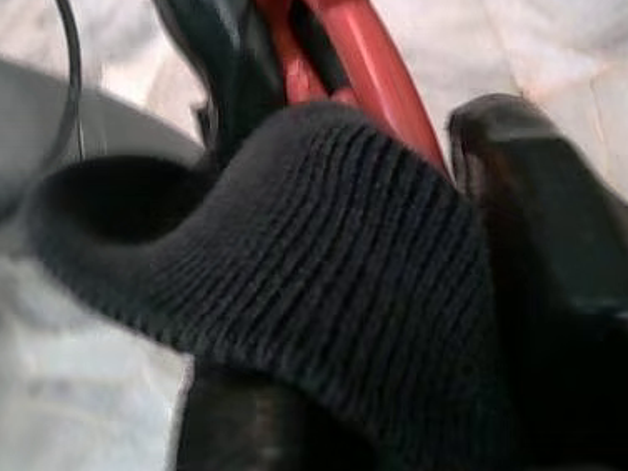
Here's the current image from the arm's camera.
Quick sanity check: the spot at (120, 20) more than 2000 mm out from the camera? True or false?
False.
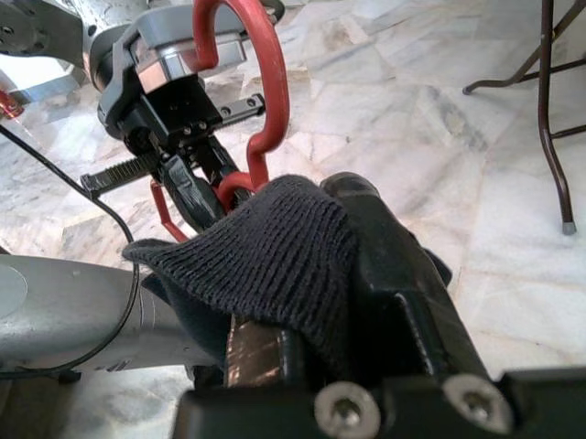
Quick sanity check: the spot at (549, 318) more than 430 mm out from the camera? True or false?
True.
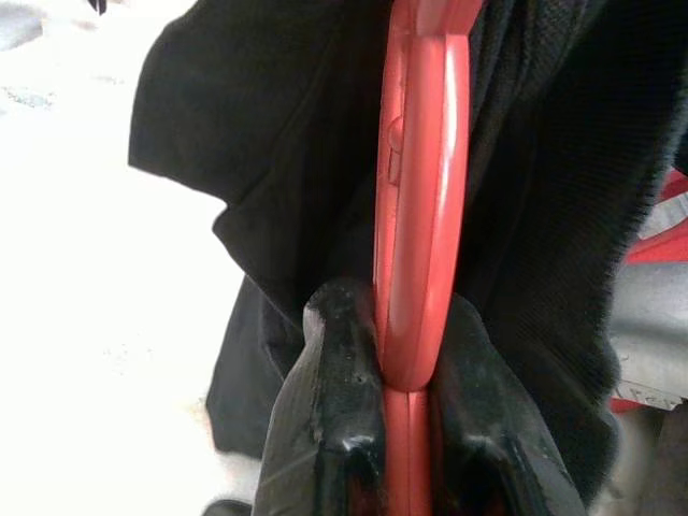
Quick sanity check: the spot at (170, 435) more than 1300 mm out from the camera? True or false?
False.
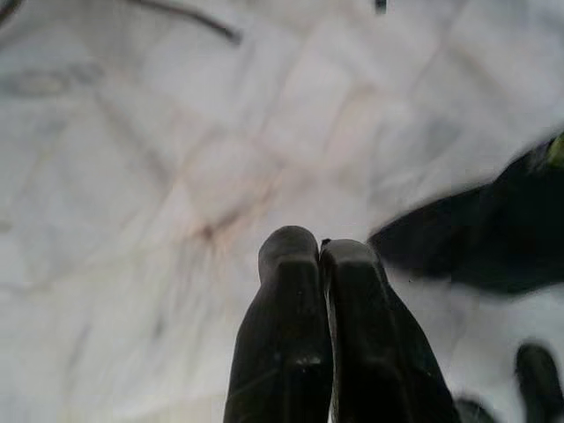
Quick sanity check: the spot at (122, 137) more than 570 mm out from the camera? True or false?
True.
